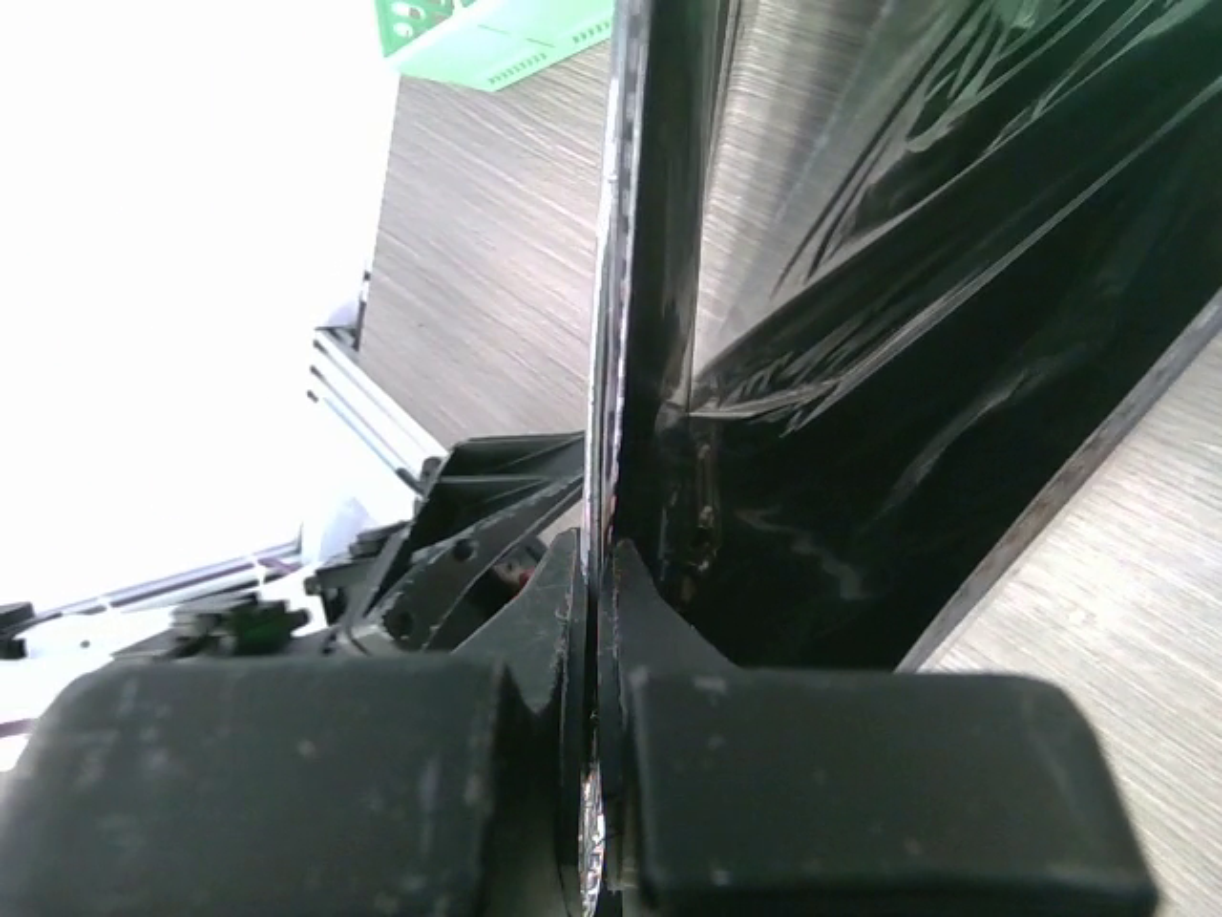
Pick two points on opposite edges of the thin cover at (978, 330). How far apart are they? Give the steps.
Real size ≈ 17.8 cm
Opposite edges: (775, 234), (1122, 399)
Size in pixels = √((1122 − 775)² + (399 − 234)²) = 384 px
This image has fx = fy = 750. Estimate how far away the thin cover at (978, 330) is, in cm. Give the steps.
Depth = focal length × real size / size in pixels = 750 × 17.8 / 384 = 34.8 cm
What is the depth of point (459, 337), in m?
0.595
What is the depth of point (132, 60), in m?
0.521
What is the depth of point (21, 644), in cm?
45.6
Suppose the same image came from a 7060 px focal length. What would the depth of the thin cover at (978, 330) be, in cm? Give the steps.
Depth = focal length × real size / size in pixels = 7060 × 17.8 / 384 = 327.3 cm
